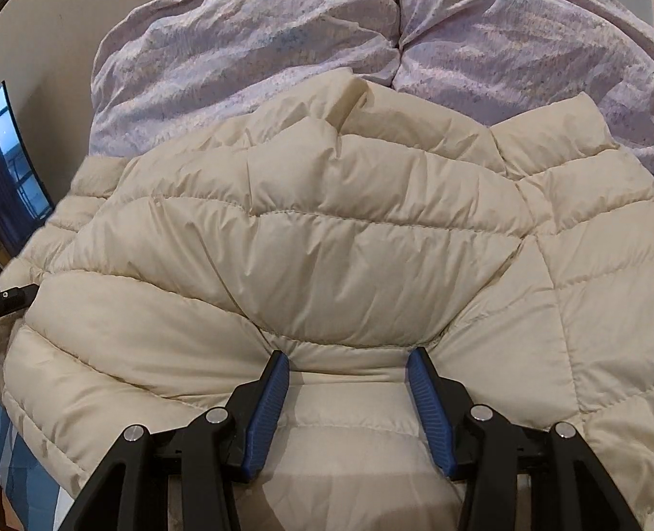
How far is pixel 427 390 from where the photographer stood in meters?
0.087

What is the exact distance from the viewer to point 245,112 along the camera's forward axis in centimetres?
35.8

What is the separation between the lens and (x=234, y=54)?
329 millimetres

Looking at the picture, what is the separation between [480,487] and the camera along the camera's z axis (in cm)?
4.4

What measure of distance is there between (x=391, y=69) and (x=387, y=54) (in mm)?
23

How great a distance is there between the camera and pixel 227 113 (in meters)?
0.369

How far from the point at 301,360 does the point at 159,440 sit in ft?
0.219

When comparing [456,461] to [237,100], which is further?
[237,100]

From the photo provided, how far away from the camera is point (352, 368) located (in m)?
0.116

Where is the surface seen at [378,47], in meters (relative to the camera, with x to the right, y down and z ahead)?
(0.061, -0.294, 0.313)

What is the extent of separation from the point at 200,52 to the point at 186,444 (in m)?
0.495

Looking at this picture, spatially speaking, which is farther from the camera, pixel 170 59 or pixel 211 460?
pixel 170 59

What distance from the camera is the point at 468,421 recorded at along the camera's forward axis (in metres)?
0.066

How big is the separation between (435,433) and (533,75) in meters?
0.386

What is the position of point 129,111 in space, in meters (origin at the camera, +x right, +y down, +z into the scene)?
(-0.360, -0.281, 0.393)

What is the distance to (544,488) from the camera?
0.139 feet

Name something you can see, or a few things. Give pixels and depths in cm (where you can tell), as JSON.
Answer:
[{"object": "cream quilted puffer jacket", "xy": [351, 241]}, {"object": "crumpled lilac duvet", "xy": [398, 44], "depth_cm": 32.9}, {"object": "dark window", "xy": [8, 162]}]
